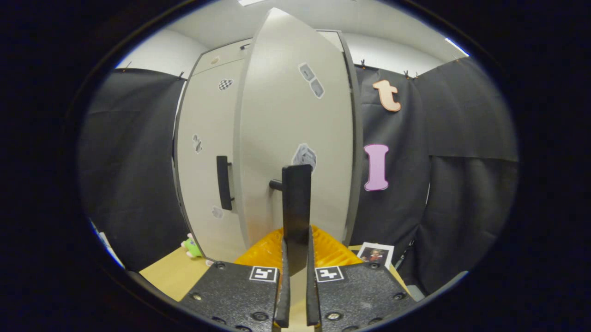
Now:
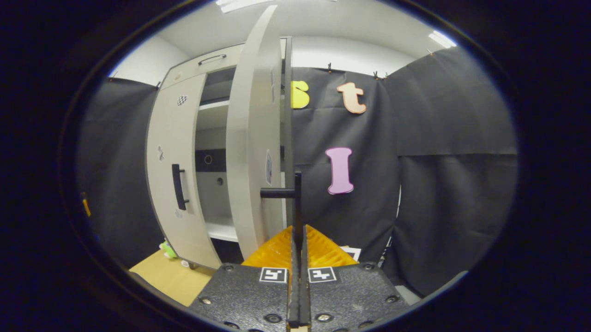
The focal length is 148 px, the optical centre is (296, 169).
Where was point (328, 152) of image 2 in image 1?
[366, 148]
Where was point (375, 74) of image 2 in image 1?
[405, 73]
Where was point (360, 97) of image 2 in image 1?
[395, 95]
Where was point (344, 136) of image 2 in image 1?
[381, 133]
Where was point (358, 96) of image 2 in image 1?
[393, 94]
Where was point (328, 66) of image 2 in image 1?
[362, 62]
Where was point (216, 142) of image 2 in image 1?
hidden
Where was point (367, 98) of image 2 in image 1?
[401, 97]
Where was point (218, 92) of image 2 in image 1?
hidden
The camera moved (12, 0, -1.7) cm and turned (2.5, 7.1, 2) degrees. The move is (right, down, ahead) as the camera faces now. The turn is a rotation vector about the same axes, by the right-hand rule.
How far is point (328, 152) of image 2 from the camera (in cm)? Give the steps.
Match in image 1: (366, 148)
Lens distortion: too large to triangulate
Estimated depth ≈ 89.1 cm
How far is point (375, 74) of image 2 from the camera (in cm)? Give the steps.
Match in image 1: (405, 73)
Lens distortion: too large to triangulate
Estimated depth ≈ 84.3 cm
